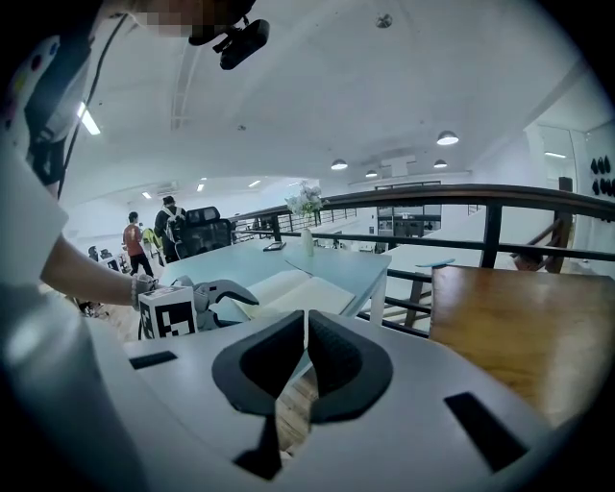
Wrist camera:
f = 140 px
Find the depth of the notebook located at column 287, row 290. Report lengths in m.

roughly 0.38 m

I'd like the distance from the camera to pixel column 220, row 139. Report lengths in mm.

roughly 2576 mm

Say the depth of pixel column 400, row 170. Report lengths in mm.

roughly 4271 mm

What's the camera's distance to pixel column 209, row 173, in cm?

roughly 279 cm

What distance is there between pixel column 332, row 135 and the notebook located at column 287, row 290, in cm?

roughly 433 cm

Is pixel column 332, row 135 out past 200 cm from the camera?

yes

